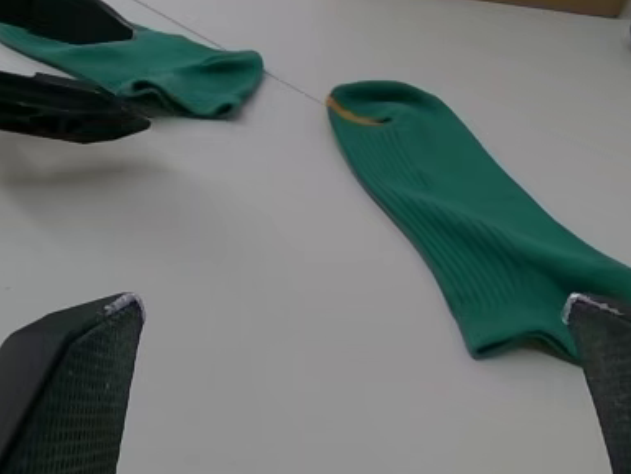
Pixel x=90, y=199 lies at roughly 28.2 cm from the camera.
From pixel x=9, y=122 to pixel x=558, y=217 it is 25.8 cm.
In the comparison between pixel x=518, y=353 and pixel x=118, y=387, the closer to the camera is pixel x=118, y=387.
The distance from the camera to pixel x=9, y=122 comes out to 26.3 cm.
